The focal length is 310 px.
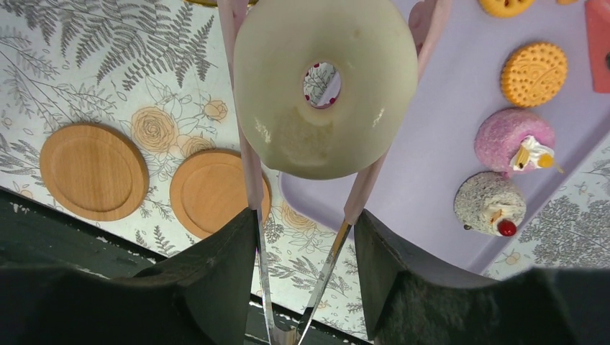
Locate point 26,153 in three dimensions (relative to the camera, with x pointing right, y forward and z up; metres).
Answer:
(-0.245, 0.268, 0.020)

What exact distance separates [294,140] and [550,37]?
256 millimetres

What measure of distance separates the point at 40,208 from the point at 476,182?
396mm

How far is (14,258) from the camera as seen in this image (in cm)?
30.0

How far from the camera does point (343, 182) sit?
0.28 m

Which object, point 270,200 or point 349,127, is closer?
point 349,127

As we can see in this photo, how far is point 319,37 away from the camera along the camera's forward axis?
94 millimetres

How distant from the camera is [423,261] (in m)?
0.08

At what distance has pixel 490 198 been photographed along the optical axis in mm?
255

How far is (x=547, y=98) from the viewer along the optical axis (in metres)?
0.24

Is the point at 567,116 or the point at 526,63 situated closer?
the point at 526,63

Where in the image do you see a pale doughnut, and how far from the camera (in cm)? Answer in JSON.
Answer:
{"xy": [317, 137], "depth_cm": 10.6}

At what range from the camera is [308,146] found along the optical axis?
0.11m

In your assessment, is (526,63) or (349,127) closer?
(349,127)

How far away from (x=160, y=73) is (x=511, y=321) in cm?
27.4

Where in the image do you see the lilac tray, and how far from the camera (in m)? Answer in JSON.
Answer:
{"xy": [446, 144], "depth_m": 0.268}

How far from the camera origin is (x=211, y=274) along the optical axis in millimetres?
73

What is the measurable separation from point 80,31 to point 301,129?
23.8 cm

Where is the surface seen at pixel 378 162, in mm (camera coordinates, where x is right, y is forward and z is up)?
(27, 122, 5)
